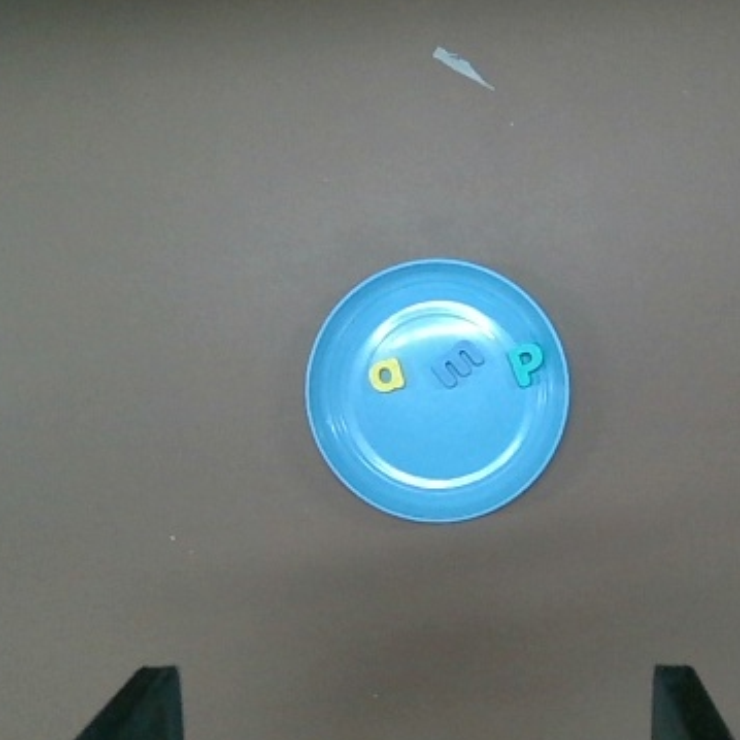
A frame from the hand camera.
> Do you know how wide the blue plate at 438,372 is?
19.5 cm.
